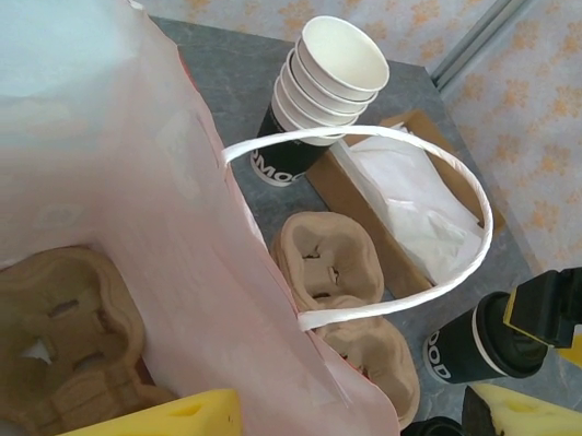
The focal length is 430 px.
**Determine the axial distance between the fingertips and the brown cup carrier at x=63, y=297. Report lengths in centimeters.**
19.5 centimeters

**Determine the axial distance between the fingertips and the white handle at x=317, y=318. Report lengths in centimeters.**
4.8 centimeters

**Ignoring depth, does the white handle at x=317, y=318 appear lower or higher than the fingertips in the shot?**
higher

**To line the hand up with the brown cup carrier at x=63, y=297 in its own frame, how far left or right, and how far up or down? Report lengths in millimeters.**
211 millimeters to the left and 97 millimeters down

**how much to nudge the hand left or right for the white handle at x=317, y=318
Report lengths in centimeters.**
1.1 centimeters to the left

